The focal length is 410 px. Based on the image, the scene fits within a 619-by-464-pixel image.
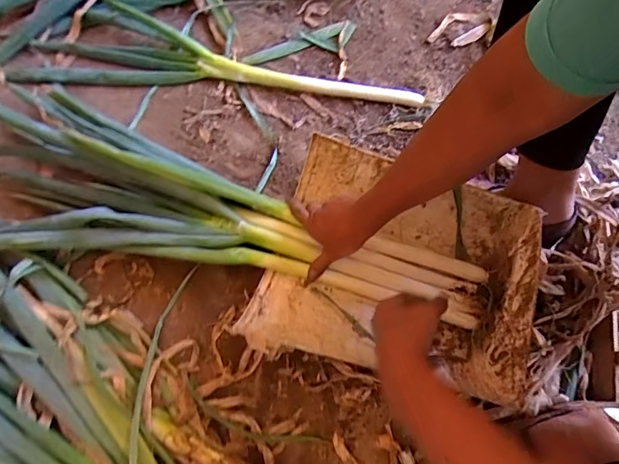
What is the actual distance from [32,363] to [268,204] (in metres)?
0.364

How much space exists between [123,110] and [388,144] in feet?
1.488

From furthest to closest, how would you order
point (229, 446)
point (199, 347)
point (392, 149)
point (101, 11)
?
1. point (101, 11)
2. point (392, 149)
3. point (199, 347)
4. point (229, 446)

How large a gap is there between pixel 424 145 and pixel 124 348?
479 mm

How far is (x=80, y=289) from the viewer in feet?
1.949

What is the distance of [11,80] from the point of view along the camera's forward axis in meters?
0.735

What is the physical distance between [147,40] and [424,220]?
1.885 feet

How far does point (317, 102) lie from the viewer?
717 mm

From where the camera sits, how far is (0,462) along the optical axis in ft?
1.442

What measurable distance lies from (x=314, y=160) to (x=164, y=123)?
0.284 m

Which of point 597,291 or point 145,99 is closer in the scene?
point 597,291

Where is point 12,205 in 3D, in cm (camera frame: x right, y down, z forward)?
(-46.3, -4.0, 64.9)

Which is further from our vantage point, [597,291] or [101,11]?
[101,11]

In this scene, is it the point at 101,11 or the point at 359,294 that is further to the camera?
the point at 101,11

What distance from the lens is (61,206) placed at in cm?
62.9

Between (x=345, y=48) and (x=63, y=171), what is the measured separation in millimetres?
512

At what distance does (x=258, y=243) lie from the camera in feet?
1.967

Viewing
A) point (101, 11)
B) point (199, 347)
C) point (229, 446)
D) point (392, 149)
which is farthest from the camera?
point (101, 11)

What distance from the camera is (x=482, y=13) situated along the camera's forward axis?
30.26 inches

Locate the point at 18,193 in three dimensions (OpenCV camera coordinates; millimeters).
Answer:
(-453, -59, 649)

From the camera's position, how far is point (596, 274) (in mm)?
530

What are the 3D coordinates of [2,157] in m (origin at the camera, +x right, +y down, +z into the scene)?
(-0.479, -0.115, 0.653)

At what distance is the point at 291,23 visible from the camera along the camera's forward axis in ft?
2.570
